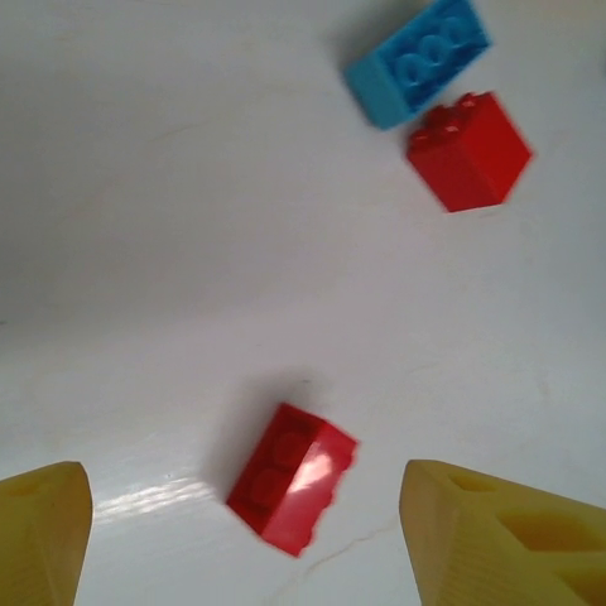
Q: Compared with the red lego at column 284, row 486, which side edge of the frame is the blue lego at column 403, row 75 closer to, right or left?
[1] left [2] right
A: [2]
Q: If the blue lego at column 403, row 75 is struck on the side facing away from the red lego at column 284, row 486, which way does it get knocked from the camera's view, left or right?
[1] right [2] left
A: [2]
